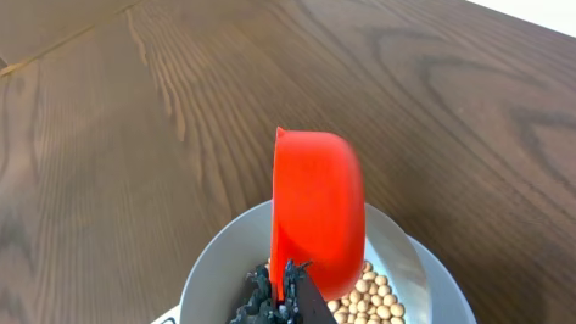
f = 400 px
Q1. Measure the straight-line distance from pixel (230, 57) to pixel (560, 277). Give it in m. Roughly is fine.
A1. ~0.42 m

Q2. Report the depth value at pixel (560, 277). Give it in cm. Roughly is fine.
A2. ~23 cm

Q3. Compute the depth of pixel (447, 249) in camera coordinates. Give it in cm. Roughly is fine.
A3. ~27 cm

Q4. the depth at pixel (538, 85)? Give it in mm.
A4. ~335 mm

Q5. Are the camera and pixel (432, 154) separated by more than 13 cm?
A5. Yep

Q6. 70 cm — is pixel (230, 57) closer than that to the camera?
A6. Yep

